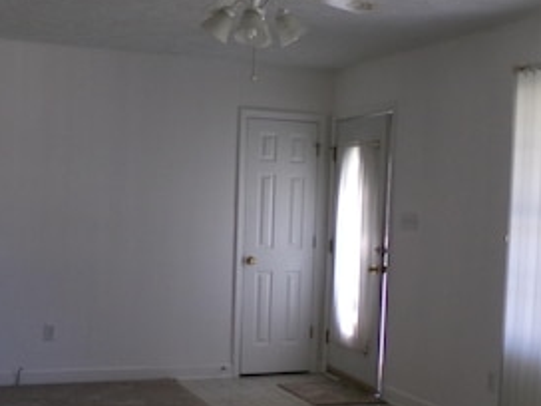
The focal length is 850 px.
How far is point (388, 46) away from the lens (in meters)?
6.10

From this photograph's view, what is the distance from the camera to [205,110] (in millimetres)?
7015

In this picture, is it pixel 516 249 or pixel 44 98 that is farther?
pixel 44 98

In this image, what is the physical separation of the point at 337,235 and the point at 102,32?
2496 mm

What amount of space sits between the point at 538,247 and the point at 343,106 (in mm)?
2870

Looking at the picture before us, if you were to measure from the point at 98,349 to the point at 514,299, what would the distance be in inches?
134

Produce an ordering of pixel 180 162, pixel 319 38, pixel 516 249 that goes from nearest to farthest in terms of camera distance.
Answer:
pixel 516 249 < pixel 319 38 < pixel 180 162

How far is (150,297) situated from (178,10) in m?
2.55

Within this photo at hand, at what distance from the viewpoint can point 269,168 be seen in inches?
282

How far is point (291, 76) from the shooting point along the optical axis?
23.7 ft

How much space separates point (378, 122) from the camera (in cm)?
659

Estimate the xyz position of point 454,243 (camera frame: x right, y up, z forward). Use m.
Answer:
(1.22, -0.27, 5.54)

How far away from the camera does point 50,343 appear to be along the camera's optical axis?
21.7ft

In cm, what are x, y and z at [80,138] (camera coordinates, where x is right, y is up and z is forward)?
(-144, 48, 671)

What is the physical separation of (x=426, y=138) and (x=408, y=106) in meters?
0.35

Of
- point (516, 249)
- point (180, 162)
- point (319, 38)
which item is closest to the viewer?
point (516, 249)

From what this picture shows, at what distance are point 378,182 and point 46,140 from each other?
8.33ft

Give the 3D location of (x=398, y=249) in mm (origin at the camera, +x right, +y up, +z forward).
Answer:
(954, -348, 6245)

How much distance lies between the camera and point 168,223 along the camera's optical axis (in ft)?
22.7

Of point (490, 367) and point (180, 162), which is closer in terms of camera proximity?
point (490, 367)

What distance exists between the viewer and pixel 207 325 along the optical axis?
701cm

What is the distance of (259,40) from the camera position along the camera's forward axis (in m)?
3.81

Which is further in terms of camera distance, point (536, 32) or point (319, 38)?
point (319, 38)
